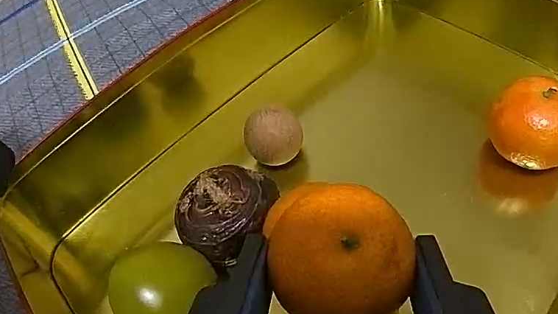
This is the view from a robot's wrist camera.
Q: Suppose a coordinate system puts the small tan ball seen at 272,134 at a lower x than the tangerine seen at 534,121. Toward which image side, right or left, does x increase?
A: Right.
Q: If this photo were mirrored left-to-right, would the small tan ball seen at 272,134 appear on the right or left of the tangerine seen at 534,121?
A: Right.
